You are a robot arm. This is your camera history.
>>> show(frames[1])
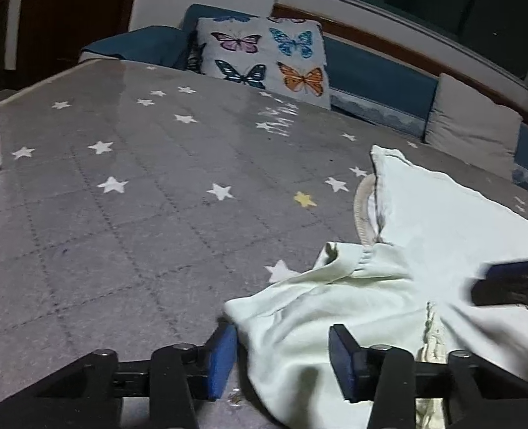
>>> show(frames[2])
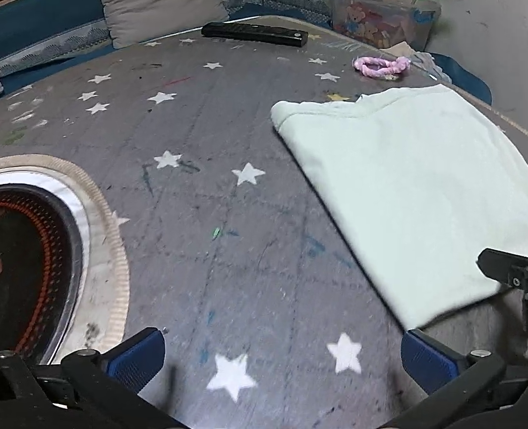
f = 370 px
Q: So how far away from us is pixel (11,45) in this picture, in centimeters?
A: 128 cm.
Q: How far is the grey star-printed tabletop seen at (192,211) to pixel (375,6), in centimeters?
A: 143 cm.
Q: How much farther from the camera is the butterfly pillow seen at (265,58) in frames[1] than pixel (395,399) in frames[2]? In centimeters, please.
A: 138 cm.
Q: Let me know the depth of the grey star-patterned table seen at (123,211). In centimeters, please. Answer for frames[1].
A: 26 cm.
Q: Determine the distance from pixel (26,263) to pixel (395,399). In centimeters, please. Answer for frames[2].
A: 24 cm.
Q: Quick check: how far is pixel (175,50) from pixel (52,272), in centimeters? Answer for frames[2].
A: 38 cm.
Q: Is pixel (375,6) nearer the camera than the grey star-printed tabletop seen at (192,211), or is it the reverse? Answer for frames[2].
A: The grey star-printed tabletop seen at (192,211).
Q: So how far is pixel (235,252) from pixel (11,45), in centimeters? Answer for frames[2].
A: 176 cm.
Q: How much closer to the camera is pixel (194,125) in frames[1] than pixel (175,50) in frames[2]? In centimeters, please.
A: 7 cm.
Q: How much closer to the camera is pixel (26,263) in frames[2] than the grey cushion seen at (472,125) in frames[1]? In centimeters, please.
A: 150 cm.
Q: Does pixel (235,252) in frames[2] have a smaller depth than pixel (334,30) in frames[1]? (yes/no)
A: Yes.
